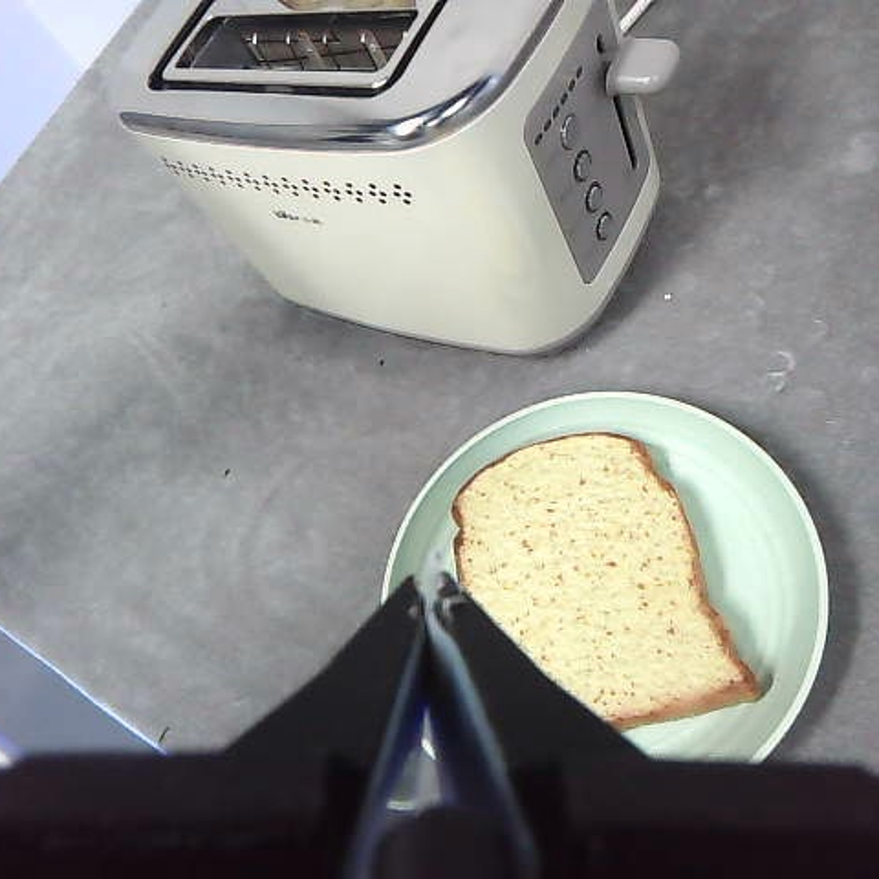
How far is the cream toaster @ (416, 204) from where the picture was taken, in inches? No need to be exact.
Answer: Somewhere near 14 in.
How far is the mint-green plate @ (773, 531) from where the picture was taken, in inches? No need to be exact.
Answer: Somewhere near 14 in.
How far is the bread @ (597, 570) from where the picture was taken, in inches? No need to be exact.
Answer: Somewhere near 15 in.
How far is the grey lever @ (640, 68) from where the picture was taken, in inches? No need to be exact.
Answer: Somewhere near 15 in.
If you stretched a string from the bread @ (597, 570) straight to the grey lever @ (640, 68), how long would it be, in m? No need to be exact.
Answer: 0.23 m
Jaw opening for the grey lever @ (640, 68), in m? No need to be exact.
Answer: Roughly 0.03 m.
